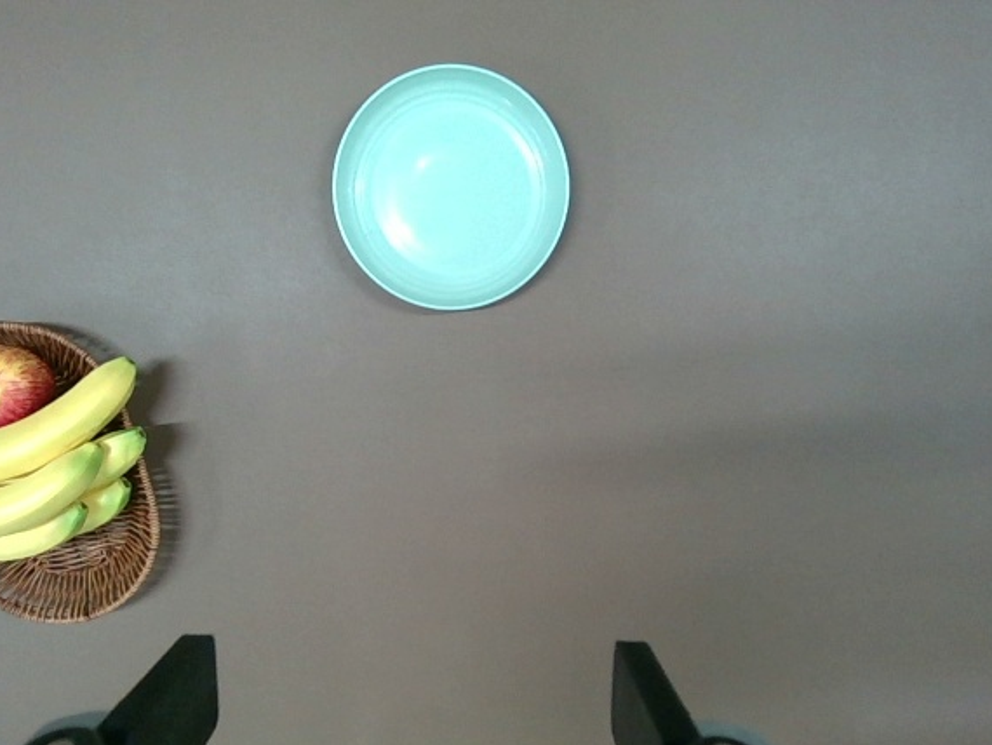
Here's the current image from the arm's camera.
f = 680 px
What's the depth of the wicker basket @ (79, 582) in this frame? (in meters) That's 0.633 m.
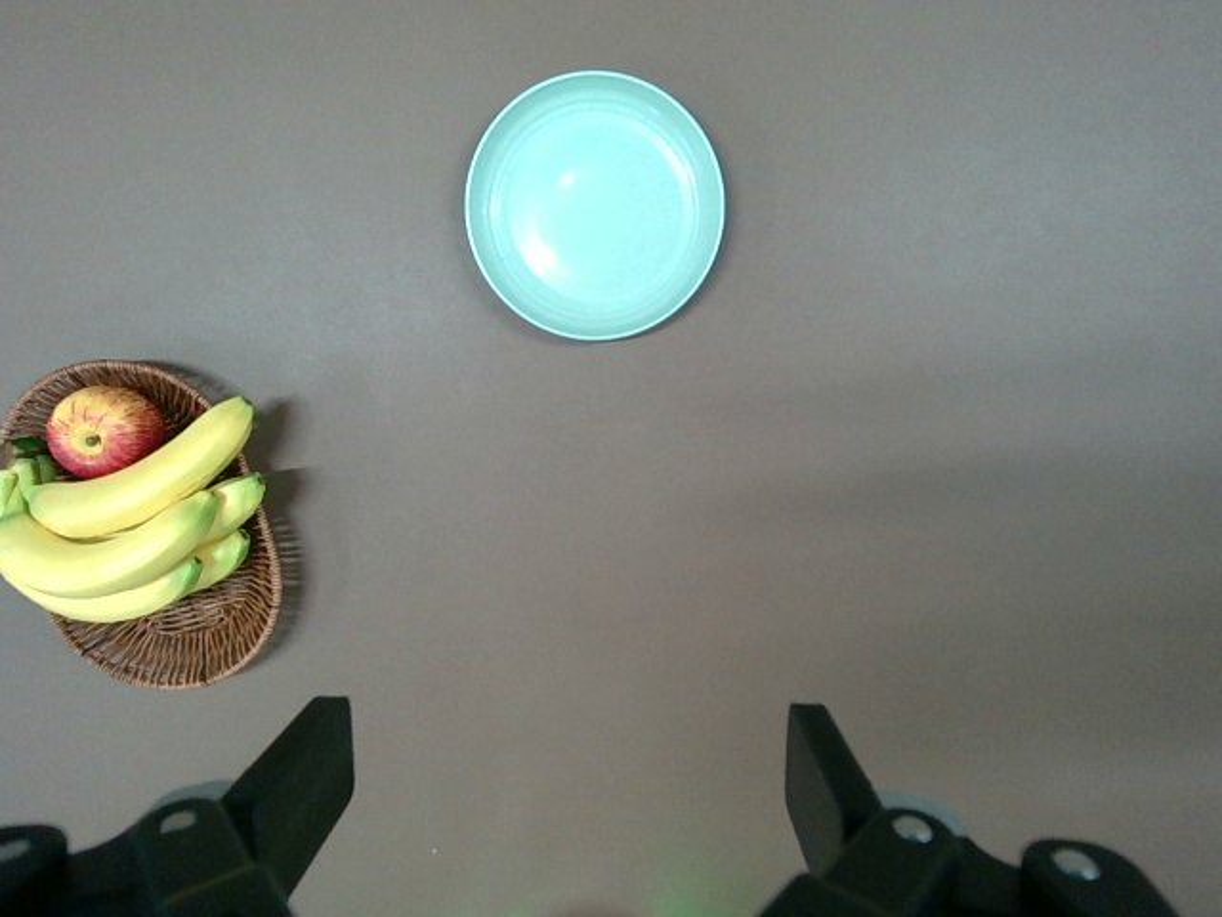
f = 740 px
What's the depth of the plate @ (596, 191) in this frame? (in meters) That's 0.581 m.
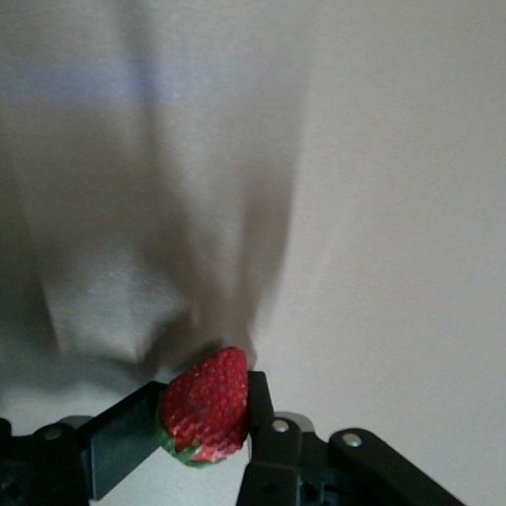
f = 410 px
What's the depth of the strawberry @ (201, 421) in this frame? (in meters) That's 0.123 m.
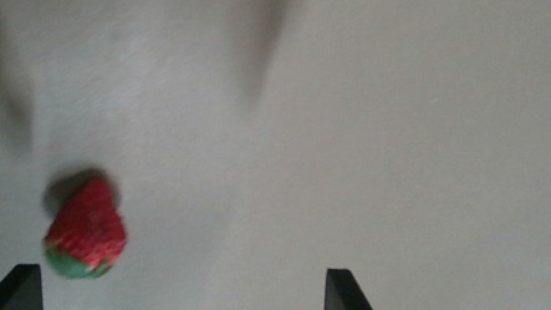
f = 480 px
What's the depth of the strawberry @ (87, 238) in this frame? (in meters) That's 0.182 m.
